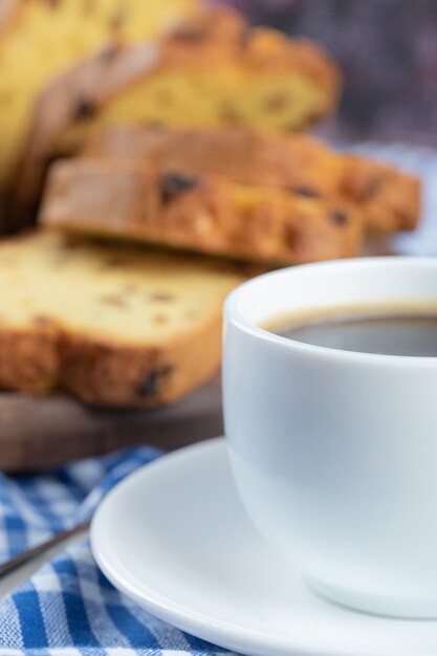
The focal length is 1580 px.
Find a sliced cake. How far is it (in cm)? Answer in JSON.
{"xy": [179, 89], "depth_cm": 53.0}
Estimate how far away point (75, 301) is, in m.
0.445
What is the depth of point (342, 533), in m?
0.322
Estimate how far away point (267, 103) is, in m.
0.535
